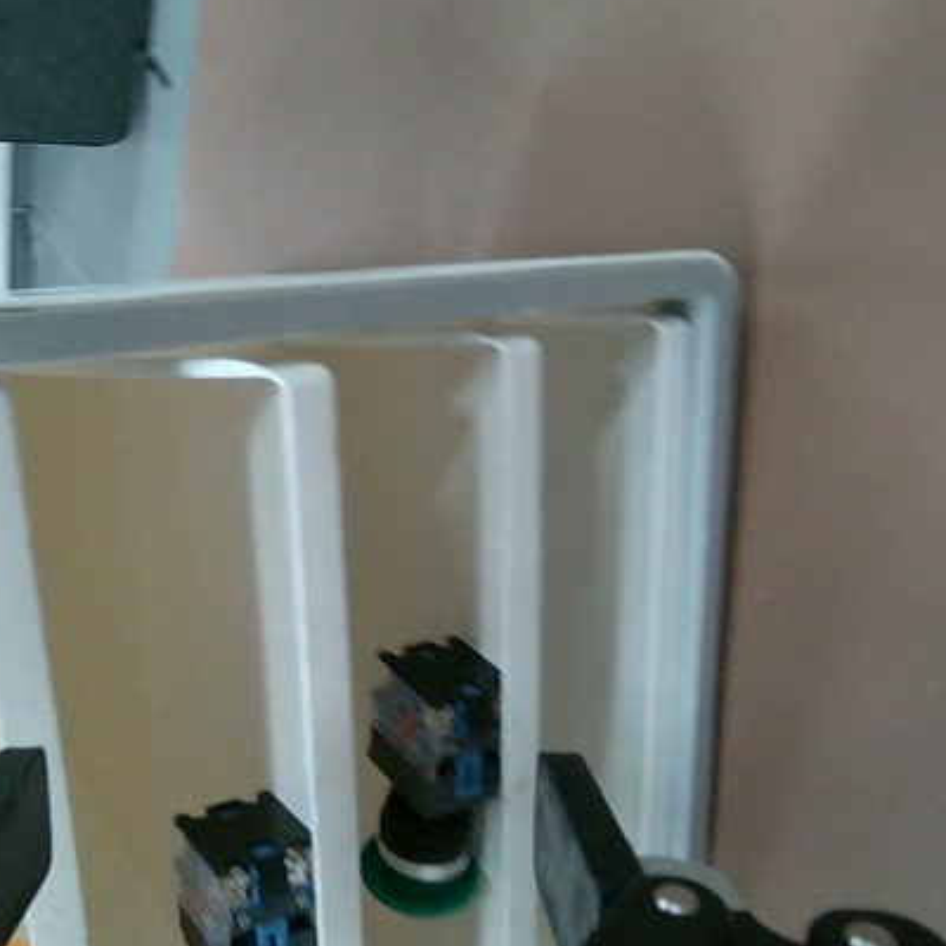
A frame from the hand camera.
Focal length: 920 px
[request] Which direction, right or left, would a camera pan that heads toward the drawer fronts located at (292, 599)?
(A) right (B) left
[reply] (B)
[request] In a y-up frame laid over the photo, is the y component of the offset vector from the green cap located at (422, 878) toward the drawer fronts located at (292, 599) positive or negative?
(A) positive (B) negative
[reply] (A)
